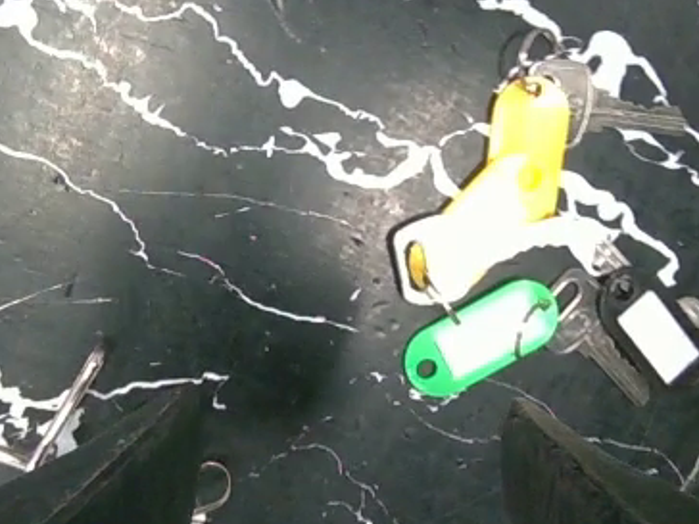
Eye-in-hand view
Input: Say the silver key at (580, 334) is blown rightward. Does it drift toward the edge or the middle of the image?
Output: the edge
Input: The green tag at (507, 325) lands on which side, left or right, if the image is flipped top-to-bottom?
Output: right
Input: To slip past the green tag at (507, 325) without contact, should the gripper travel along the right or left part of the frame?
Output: left
